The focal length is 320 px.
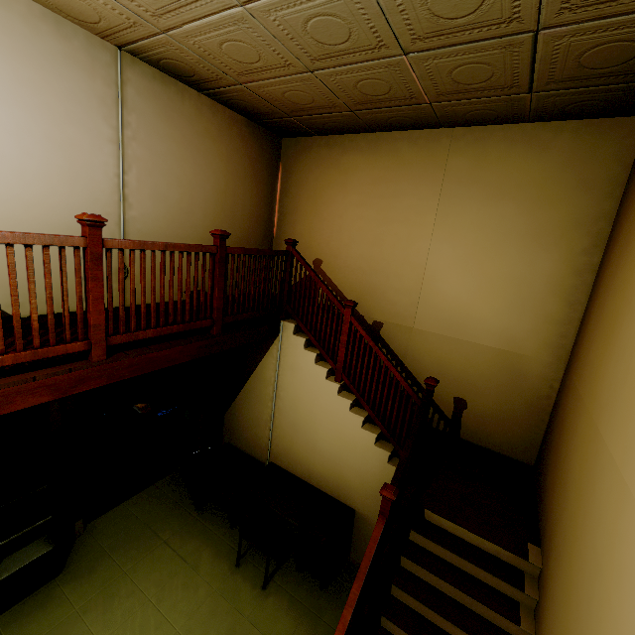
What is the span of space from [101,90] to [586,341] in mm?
5715

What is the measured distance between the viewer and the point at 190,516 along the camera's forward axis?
464cm

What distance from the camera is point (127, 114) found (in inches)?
139

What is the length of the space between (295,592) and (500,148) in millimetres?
6040

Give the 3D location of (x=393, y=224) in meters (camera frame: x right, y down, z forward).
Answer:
(1.16, -1.42, 4.86)

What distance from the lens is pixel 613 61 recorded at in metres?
2.56

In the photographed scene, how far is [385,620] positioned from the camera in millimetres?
2900

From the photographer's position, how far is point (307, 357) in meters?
4.20

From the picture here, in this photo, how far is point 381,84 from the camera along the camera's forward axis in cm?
339

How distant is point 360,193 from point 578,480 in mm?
4367

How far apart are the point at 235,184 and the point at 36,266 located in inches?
114

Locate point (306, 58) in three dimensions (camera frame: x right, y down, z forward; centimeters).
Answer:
(-11, -251, 307)

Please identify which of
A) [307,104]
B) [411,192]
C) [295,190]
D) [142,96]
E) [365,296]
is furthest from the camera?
[295,190]

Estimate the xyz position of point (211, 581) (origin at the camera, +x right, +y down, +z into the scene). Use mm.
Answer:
(-1271, 3180, 3818)

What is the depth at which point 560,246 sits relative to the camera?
3.85m

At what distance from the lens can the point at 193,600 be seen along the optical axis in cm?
360

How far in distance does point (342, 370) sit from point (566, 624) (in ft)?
8.85

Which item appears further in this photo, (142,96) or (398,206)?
(398,206)

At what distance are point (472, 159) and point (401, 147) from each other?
1.02m

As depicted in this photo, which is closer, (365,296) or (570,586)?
(570,586)

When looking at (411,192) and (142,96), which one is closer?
(142,96)

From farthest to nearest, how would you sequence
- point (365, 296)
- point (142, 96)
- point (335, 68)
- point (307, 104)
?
1. point (365, 296)
2. point (307, 104)
3. point (142, 96)
4. point (335, 68)

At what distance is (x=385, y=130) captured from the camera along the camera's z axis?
468 cm
